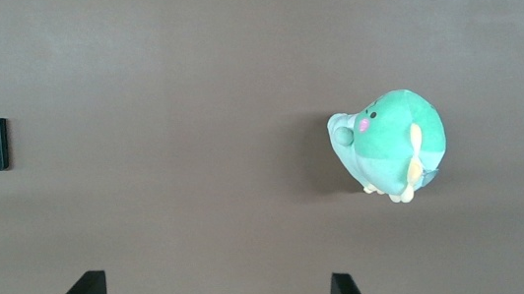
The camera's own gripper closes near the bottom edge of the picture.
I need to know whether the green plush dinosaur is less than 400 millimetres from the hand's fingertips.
Yes
